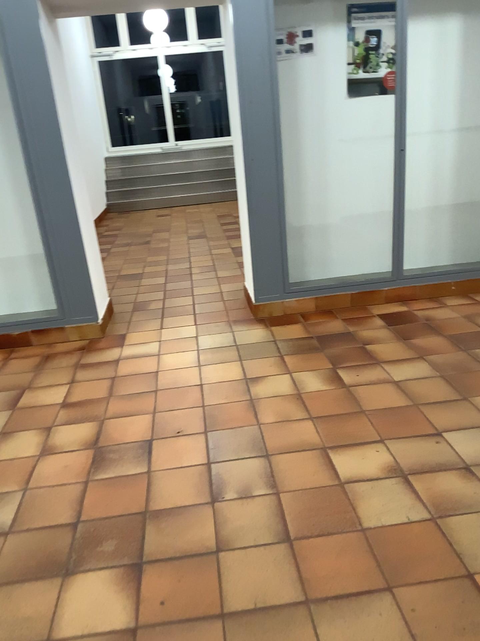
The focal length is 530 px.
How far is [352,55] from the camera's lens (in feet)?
12.3

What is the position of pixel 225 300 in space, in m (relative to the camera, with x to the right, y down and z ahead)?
(-0.11, -0.10, 4.26)

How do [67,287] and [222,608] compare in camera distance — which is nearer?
[222,608]

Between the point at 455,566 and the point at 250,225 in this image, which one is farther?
the point at 250,225

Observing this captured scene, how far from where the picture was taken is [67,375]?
3.19 metres

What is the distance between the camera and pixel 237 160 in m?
3.54

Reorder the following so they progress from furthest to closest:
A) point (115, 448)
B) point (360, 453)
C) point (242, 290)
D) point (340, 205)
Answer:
point (242, 290) → point (340, 205) → point (115, 448) → point (360, 453)

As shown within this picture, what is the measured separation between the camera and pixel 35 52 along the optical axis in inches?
125

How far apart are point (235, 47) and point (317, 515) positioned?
2.77m

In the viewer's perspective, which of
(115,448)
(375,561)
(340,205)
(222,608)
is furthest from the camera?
(340,205)

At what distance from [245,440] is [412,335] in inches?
57.6

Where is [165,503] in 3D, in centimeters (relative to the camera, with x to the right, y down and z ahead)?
(-28, 72, 203)

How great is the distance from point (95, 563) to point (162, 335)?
2.02 metres

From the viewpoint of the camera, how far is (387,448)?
2.23 meters

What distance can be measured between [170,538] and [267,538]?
342 mm

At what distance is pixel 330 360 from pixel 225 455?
1.03 metres

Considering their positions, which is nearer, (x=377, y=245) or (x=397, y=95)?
(x=397, y=95)

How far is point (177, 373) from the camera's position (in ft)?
10.2

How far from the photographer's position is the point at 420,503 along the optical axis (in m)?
1.90

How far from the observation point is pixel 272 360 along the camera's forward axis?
3.14 metres

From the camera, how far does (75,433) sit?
256cm

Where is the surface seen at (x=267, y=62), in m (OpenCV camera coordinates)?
(0.19, -1.66, 3.50)

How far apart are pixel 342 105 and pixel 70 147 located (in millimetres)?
1955
